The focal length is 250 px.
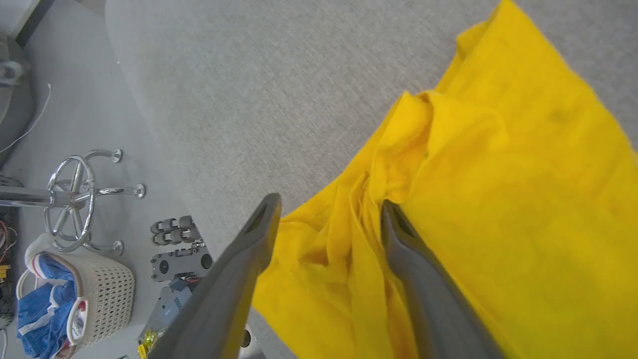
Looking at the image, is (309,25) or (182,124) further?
(182,124)

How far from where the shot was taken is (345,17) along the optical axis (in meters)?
0.139

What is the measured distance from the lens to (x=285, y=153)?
14.7cm

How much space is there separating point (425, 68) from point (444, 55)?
0.010 metres

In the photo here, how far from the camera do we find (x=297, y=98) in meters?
0.147

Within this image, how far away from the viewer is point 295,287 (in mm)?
125

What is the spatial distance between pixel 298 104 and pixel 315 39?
40mm

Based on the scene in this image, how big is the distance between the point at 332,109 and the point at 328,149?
0.075 ft

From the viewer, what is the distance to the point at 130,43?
0.234 meters

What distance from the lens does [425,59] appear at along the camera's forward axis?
12.0 centimetres

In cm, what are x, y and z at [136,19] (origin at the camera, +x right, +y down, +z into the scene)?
(-17.7, -15.4, 23.0)

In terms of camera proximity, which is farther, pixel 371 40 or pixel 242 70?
pixel 242 70

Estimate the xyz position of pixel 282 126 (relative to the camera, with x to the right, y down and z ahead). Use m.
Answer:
(-0.022, -0.031, 0.150)

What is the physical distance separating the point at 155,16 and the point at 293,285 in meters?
0.259

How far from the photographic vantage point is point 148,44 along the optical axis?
0.714ft

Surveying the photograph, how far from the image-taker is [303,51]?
148mm

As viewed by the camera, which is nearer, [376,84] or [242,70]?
[376,84]
